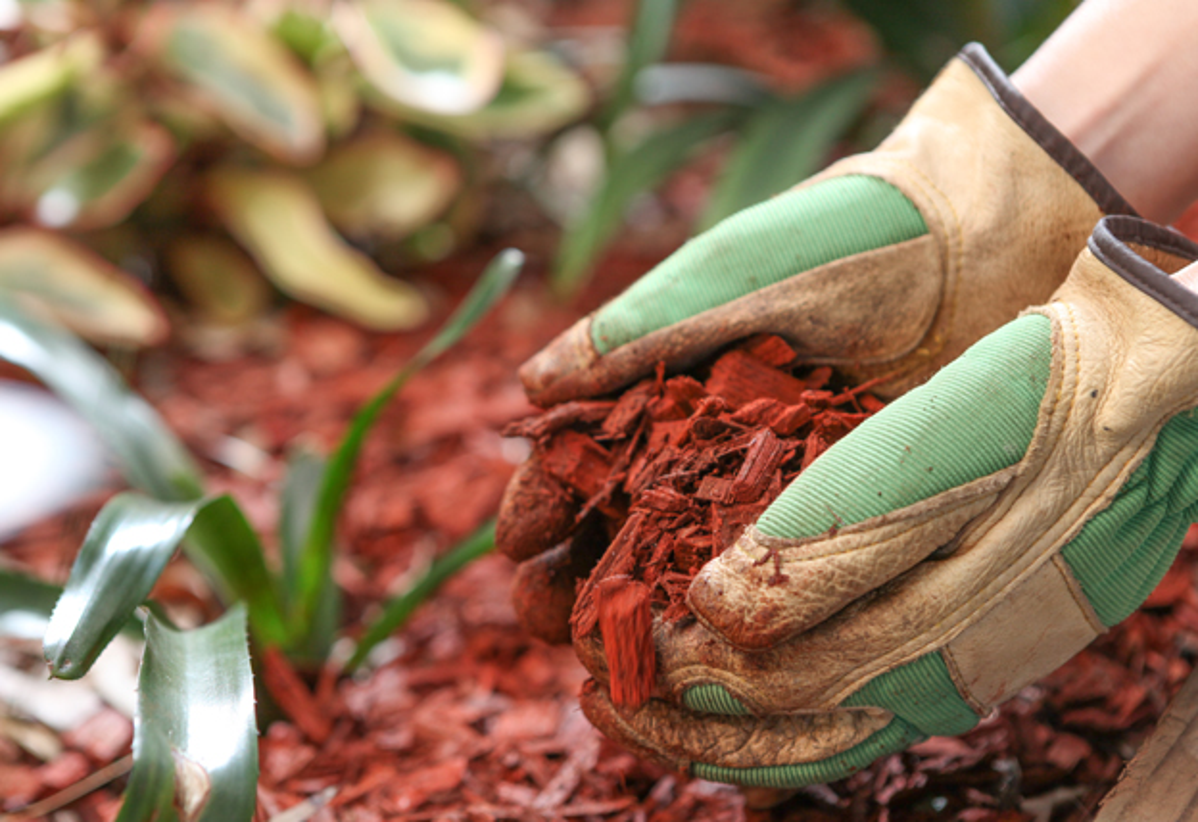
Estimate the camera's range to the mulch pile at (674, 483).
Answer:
15.0 inches.
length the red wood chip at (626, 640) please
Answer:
1.5 inches.
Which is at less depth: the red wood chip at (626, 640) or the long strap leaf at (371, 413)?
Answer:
The red wood chip.
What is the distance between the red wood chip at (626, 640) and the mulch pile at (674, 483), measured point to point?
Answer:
2.2 inches.
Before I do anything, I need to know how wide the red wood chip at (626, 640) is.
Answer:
0.6 inches.
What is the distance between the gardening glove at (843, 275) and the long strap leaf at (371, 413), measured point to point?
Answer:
7.9 inches.
